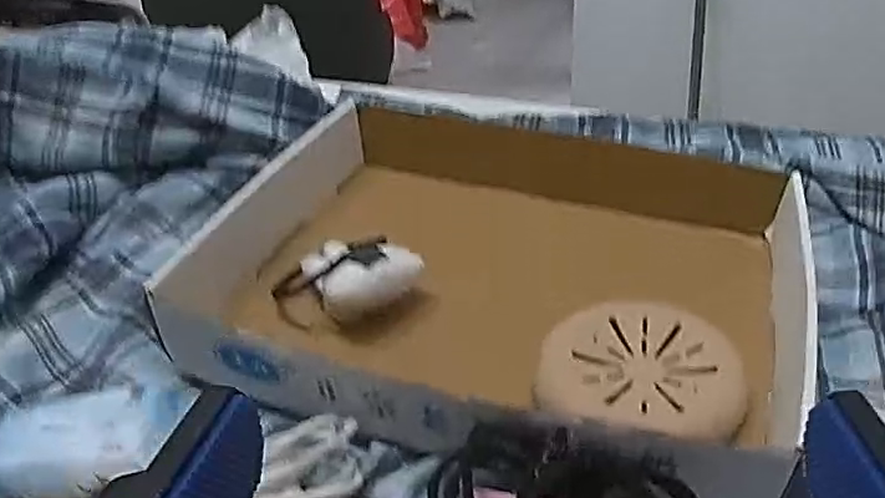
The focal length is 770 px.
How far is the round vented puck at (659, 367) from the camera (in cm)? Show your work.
Physical span ≈ 7.7 cm
Endpoints: (543, 346), (745, 384)
Apparent span = √((745 - 543)² + (384 - 346)²) = 206 px
Distance = focal length · physical span / apparent span = 770 · 7.7 / 206 = 28.8 cm
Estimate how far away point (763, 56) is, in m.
1.384
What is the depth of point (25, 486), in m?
0.202
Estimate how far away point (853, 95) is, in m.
1.354
